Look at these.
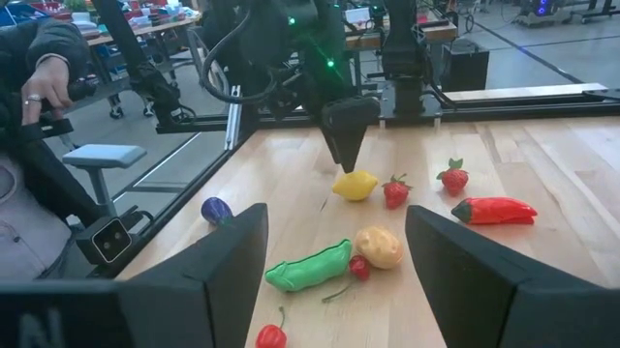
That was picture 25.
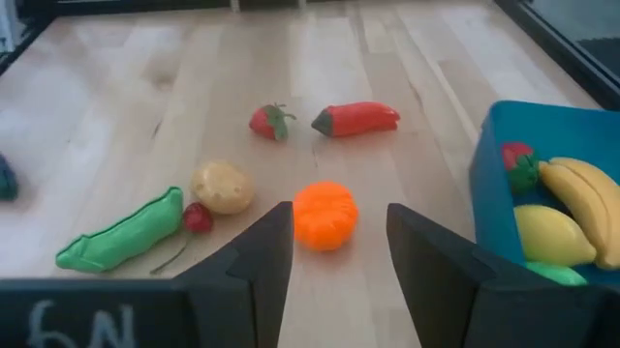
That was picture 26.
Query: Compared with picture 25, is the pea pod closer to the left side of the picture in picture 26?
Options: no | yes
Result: yes
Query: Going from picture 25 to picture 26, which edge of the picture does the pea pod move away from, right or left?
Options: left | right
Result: right
